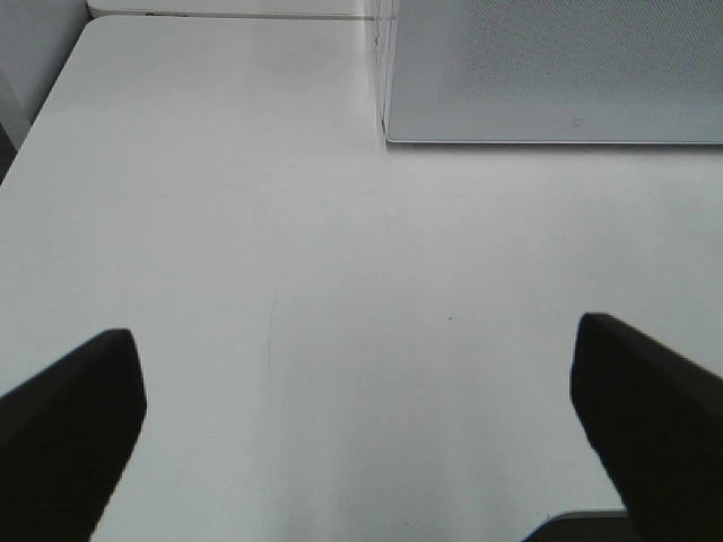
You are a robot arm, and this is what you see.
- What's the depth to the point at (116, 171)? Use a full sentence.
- Looking through the camera, the point at (116, 171) is about 20.9in away.
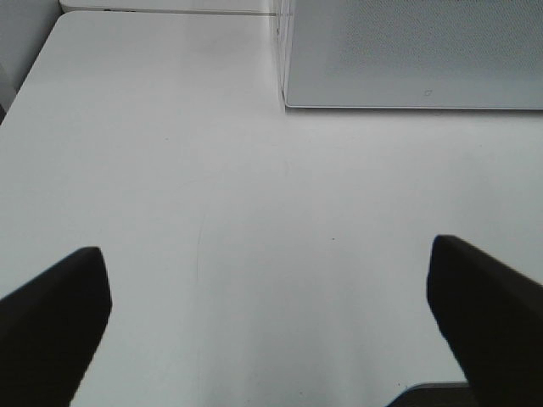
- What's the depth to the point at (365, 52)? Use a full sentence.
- Looking through the camera, the point at (365, 52) is about 18.6in away.
